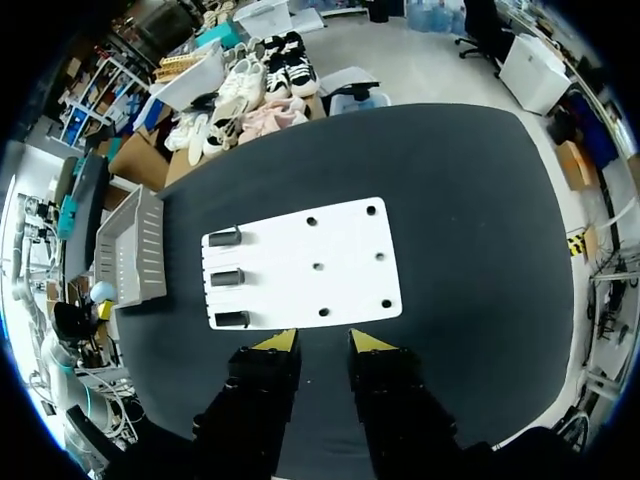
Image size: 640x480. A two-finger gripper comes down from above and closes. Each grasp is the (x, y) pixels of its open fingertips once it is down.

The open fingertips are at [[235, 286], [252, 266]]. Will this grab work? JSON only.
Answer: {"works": false, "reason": "finger_hits_object"}

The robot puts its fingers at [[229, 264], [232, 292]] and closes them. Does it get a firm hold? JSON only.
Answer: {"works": true}

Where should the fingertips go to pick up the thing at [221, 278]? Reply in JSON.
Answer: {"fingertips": [[230, 264], [233, 292]]}

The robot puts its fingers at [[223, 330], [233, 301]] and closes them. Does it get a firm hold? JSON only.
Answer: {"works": true}

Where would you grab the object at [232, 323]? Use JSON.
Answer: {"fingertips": [[233, 304], [238, 331]]}

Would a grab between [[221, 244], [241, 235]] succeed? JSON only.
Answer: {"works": false, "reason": "too_narrow"}

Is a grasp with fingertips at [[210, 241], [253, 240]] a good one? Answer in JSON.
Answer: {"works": true}

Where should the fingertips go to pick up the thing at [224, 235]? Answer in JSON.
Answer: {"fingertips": [[231, 227], [231, 253]]}

